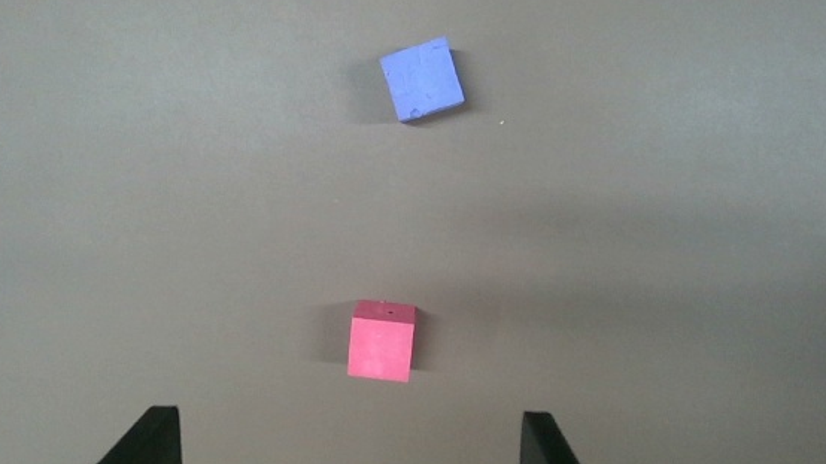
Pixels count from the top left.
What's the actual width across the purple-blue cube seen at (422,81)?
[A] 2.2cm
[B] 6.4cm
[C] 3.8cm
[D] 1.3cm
B
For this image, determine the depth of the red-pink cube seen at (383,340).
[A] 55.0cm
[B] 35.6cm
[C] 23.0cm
A
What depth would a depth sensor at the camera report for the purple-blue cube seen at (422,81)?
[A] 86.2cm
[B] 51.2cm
B
